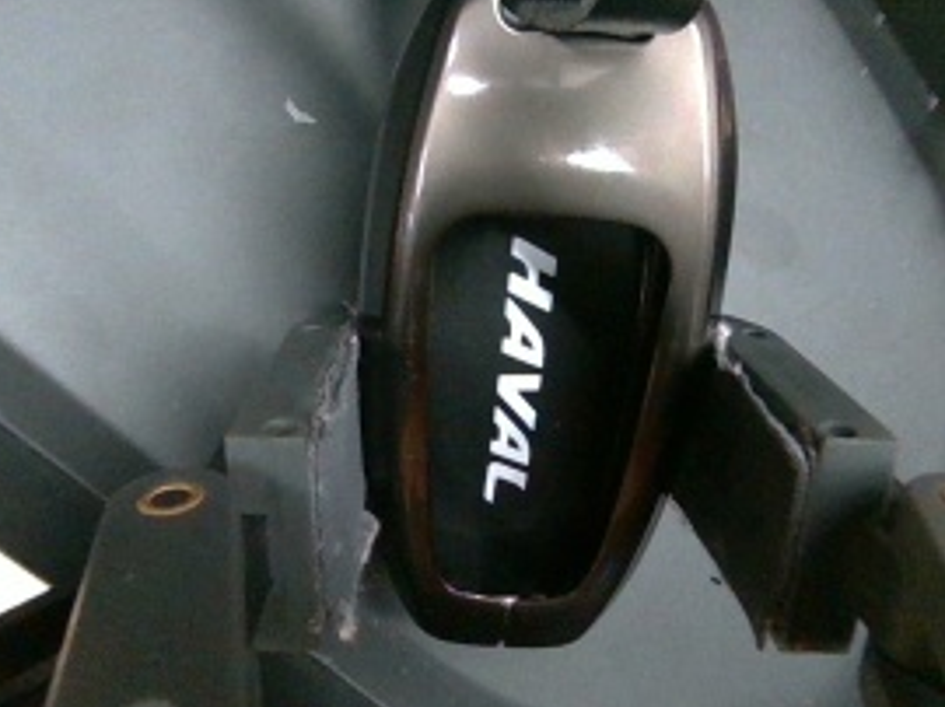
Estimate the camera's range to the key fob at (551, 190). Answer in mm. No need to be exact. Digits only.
71
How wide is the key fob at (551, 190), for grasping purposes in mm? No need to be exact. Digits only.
35
